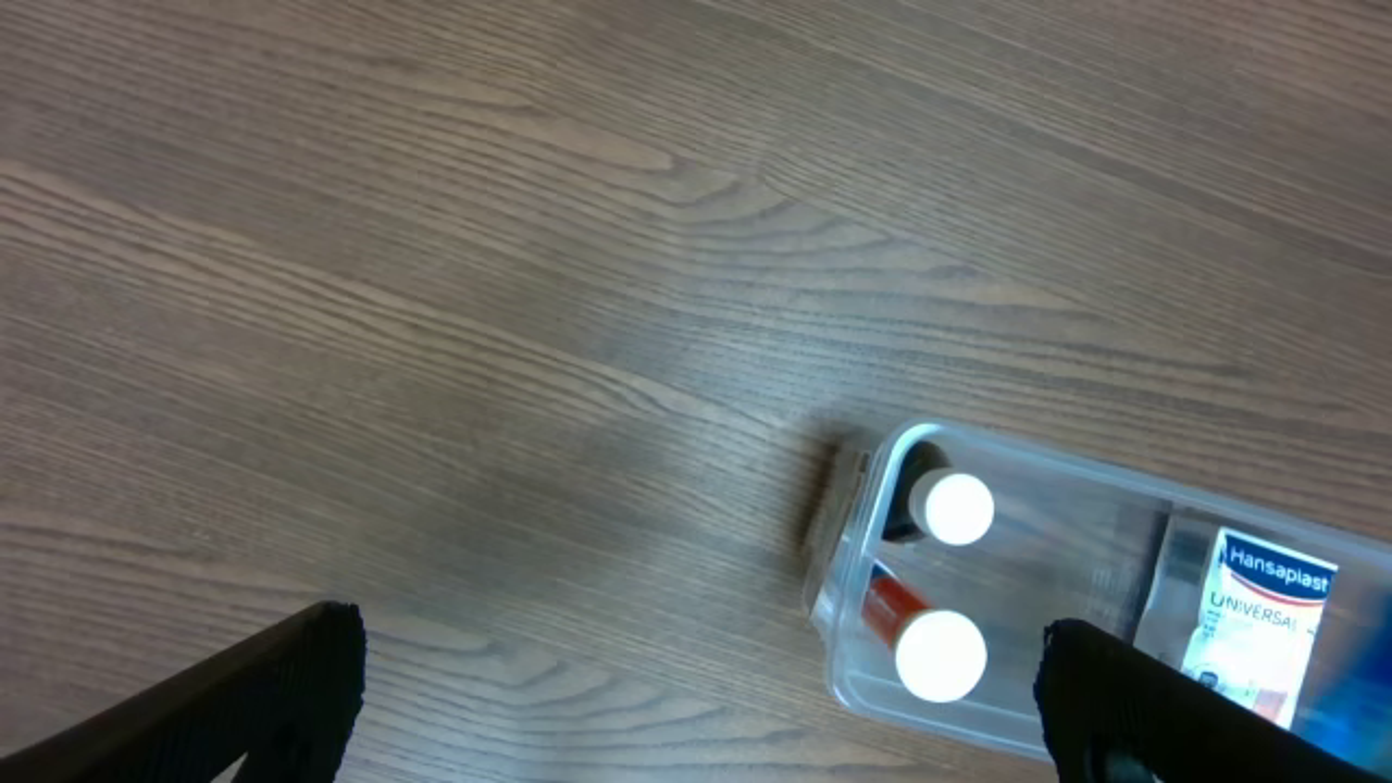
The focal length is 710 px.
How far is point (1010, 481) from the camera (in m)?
0.412
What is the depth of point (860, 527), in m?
0.310
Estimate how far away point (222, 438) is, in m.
0.367
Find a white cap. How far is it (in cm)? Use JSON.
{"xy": [940, 649], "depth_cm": 26.2}
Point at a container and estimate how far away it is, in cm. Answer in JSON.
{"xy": [1095, 551], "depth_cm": 41.8}
